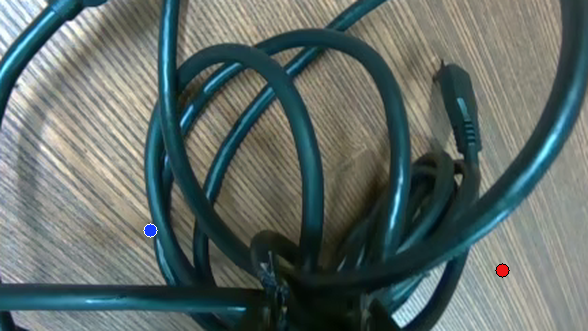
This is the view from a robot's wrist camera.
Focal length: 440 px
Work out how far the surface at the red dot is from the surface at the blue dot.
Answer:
7.6 inches.
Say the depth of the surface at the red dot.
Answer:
9.7 inches.
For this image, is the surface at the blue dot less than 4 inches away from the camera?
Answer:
No.
